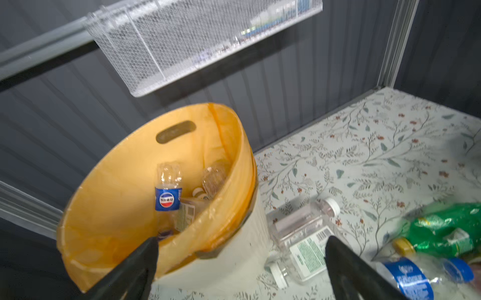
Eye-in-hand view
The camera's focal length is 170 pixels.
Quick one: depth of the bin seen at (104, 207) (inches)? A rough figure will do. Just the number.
11
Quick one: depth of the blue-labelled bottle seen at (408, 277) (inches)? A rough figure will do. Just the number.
10
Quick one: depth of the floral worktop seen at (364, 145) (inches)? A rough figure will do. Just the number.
20
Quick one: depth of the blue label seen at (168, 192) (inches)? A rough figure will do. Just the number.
13
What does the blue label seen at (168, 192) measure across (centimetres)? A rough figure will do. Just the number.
5
